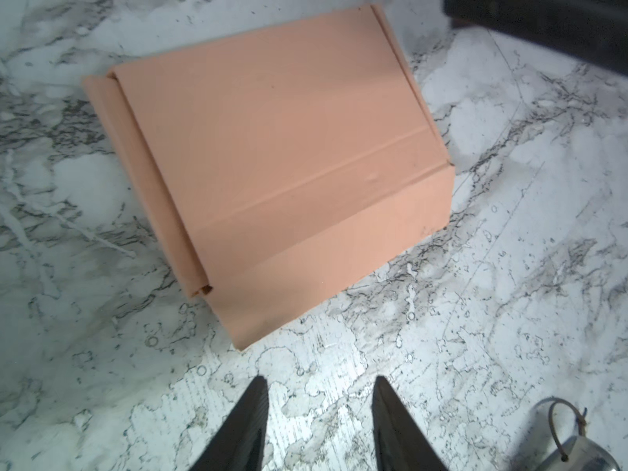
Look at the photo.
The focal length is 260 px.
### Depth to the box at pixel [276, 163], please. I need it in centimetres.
12.7cm

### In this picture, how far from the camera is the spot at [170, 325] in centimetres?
15.1cm

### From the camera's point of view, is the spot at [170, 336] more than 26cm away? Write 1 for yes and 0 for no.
0

